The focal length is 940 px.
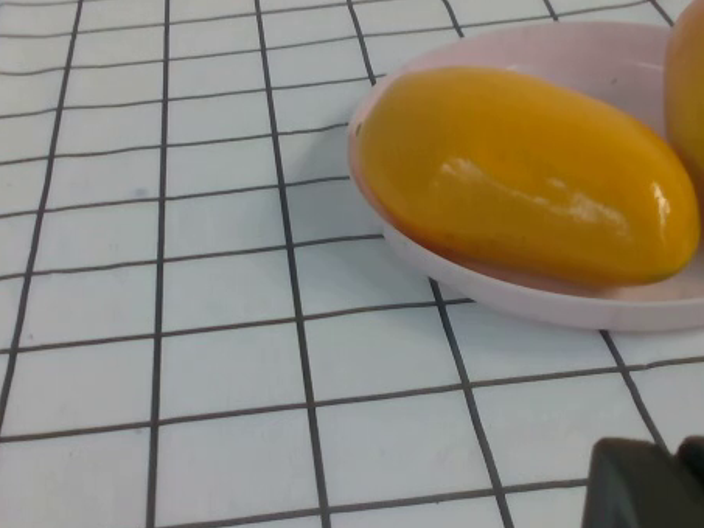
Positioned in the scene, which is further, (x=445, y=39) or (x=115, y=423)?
(x=445, y=39)

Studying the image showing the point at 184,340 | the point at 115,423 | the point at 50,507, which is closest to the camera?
the point at 50,507

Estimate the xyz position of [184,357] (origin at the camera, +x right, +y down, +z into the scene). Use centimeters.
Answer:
(-5.5, 3.1, 30.2)

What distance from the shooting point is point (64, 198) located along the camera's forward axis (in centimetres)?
37.6

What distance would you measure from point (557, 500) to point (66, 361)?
6.30 inches

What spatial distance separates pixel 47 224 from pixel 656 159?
0.222m

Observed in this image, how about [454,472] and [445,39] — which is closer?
[454,472]

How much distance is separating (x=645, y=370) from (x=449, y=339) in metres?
0.059

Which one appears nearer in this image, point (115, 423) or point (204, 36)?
point (115, 423)

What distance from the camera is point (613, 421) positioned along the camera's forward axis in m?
0.275

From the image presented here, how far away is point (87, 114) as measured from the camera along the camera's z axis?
427mm

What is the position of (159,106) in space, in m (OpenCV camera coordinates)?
(-0.088, -0.072, 0.431)

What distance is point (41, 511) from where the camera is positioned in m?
0.257

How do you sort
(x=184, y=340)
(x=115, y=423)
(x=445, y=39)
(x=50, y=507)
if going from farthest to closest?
1. (x=445, y=39)
2. (x=184, y=340)
3. (x=115, y=423)
4. (x=50, y=507)

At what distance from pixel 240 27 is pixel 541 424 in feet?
0.968

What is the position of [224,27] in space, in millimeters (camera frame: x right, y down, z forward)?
(-66, -122, 490)

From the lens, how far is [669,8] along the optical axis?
0.471 m

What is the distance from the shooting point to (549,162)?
29.3 cm

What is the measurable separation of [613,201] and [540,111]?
0.040 meters

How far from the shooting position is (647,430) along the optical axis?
0.272 meters

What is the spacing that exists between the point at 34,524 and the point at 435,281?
0.152 meters

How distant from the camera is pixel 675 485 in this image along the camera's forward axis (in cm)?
9.8

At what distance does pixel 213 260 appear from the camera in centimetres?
34.1
